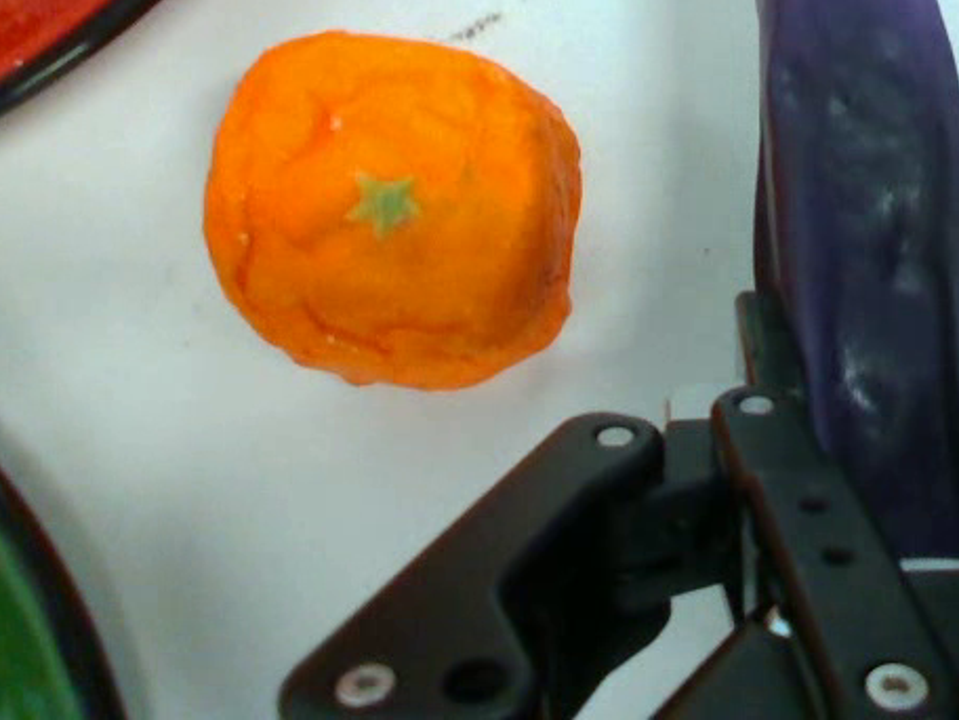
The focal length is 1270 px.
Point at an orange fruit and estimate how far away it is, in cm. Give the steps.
Position in the image: (394, 192)
Edges: (374, 380), (408, 40)
Apparent span = sqrt((408 - 374)**2 + (380 - 40)**2) = 342 px
Actual span ~ 5.6 cm
Distance = focal length * actual span / apparent span = 1270 * 5.6 / 342 = 20.8 cm
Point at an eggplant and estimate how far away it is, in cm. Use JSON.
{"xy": [865, 194], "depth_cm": 17.3}
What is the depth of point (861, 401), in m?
0.16
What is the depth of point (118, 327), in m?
0.23
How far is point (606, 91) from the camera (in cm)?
25.0
